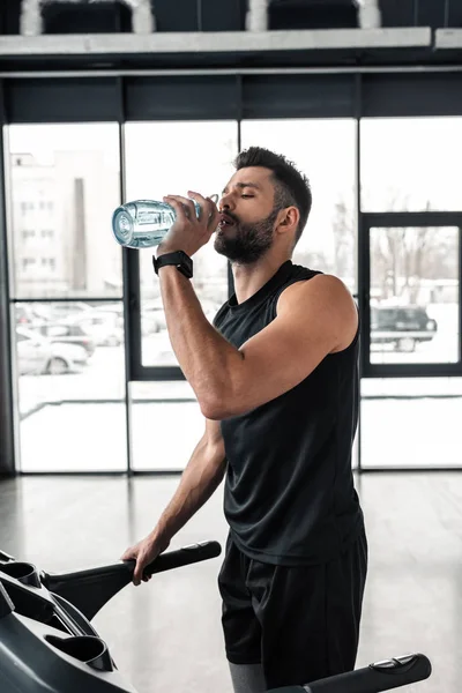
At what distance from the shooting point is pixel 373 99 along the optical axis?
5.37 m

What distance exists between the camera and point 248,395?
124 centimetres

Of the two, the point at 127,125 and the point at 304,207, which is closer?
the point at 304,207

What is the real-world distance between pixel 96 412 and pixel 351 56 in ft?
10.8

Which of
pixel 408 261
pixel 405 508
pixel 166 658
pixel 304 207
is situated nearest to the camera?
pixel 304 207

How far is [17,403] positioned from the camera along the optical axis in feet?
18.5

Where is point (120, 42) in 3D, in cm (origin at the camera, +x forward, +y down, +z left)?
(448, -189, 69)

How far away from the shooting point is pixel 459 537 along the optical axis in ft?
13.6

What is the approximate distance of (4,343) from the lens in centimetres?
555

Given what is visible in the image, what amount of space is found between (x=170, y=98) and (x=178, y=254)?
14.6 feet

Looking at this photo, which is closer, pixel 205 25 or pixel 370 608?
pixel 370 608

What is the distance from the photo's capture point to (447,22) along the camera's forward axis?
5277 millimetres

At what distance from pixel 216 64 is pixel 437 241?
2.11m

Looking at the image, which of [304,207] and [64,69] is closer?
[304,207]

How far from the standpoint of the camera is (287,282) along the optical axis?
57.2 inches

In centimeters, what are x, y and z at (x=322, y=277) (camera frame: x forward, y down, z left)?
(139, -13, -18)

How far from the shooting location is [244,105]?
17.8 ft

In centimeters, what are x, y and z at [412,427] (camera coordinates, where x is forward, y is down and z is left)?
(598, 67, -151)

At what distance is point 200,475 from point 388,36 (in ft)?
12.0

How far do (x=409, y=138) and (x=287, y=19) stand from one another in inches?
49.2

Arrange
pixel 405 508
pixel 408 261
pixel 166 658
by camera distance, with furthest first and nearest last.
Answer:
pixel 408 261, pixel 405 508, pixel 166 658

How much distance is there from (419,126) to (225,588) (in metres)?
4.64

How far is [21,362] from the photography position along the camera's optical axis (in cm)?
575
